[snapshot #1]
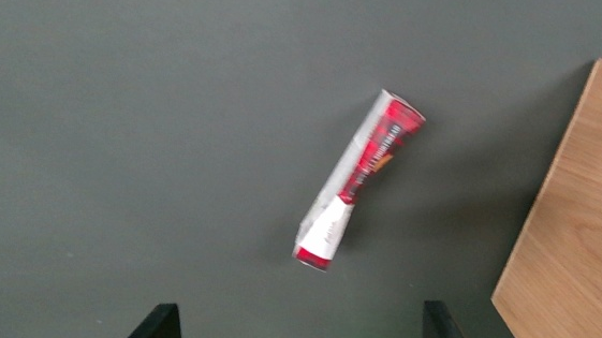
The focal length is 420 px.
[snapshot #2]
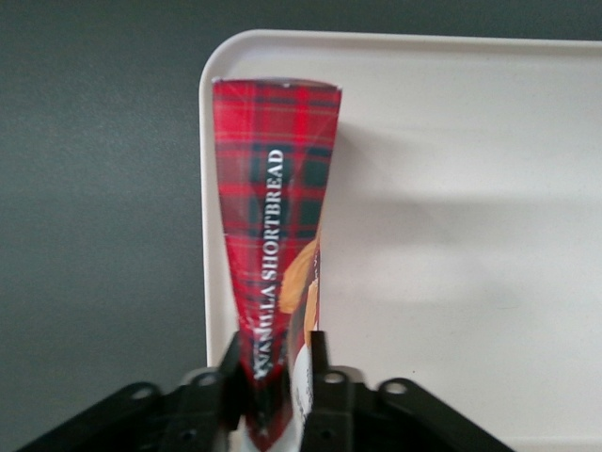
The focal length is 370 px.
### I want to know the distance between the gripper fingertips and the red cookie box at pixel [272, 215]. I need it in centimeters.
8 cm from the fingertips.

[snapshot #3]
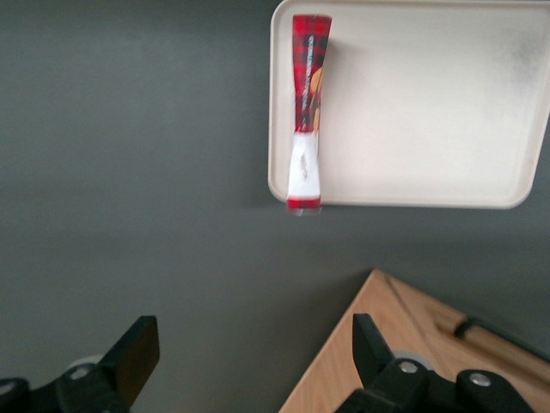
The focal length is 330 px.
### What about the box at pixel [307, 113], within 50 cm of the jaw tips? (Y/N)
Y

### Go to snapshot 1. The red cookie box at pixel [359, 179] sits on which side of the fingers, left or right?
Right.

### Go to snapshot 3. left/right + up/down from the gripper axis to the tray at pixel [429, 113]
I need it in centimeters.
Jog 22 cm to the right and 14 cm up.

